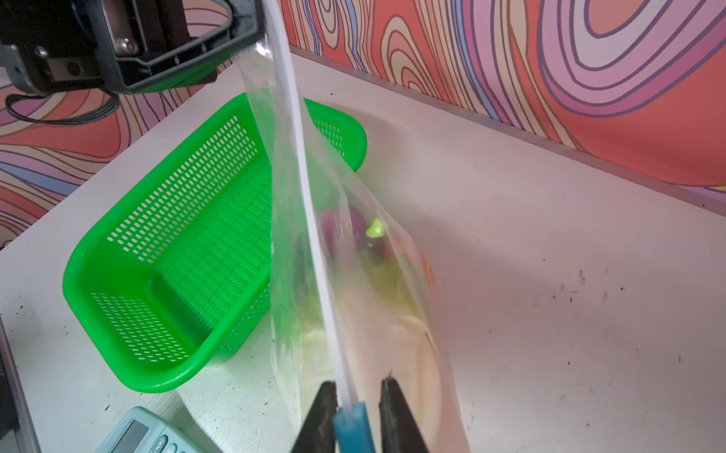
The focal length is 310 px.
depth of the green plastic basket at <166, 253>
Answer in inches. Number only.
18.2

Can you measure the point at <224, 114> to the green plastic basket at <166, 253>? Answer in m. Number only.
0.219

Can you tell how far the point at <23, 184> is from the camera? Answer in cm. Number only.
59.2

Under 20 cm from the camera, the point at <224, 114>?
No.

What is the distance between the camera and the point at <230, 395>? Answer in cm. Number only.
35.8

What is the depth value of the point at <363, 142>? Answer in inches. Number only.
15.1

